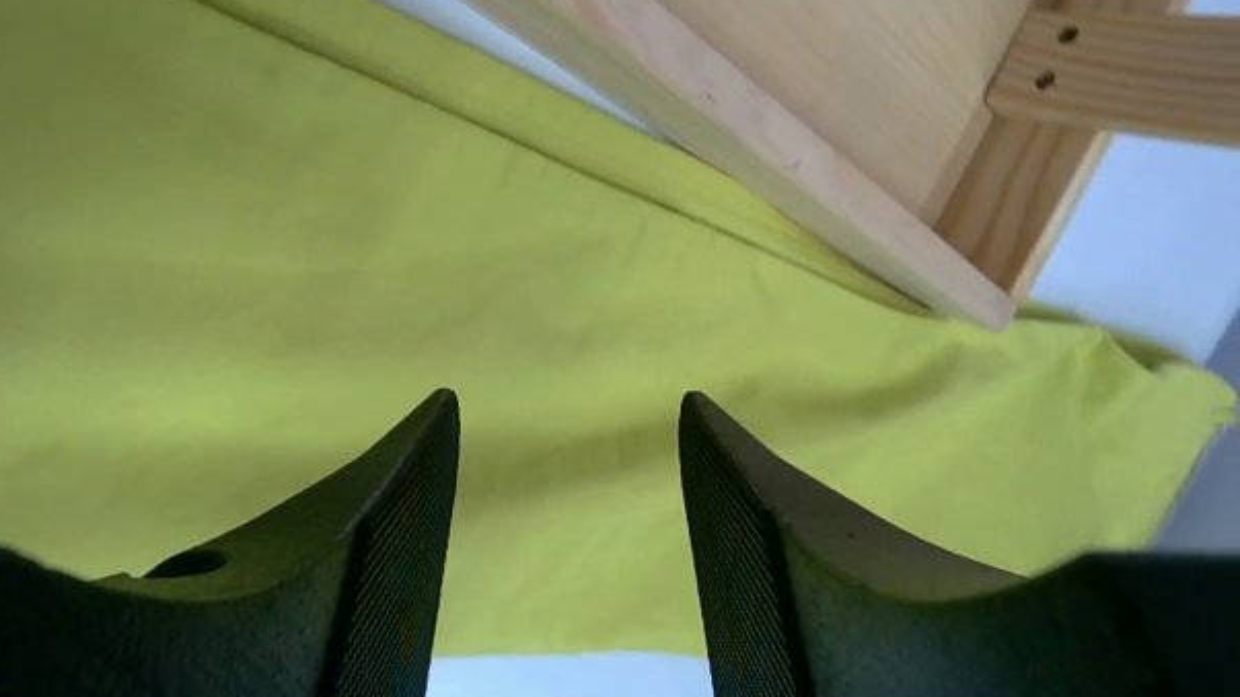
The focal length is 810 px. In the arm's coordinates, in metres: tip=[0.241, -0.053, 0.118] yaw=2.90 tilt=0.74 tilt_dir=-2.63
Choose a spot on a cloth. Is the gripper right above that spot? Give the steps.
Cloth: at (241, 212)
Where the gripper would land: (366, 251)
Offset right in the picture ≈ -0.032 m
Offset up in the picture ≈ 0.017 m
Picture right, in the arm's axes = (cos(yaw), sin(yaw)) = (cos(2.90), sin(2.90)) = (-0.971, 0.239)
Picture up, in the arm's axes = (-sin(yaw), cos(yaw)) = (-0.239, -0.971)
Move = offset right · picture right + offset up · picture up = -0.032 · (-0.971, 0.239) + 0.017 · (-0.239, -0.971) = (0.027, -0.024) m
New position = tip + move = (0.241, -0.053) + (0.027, -0.024) = (0.268, -0.077) m
Length of the move = √(0.027² + (-0.024)²) = 0.036 m
Lined up (within 0.02 m)? 0.036 ≥ 0.02, so no
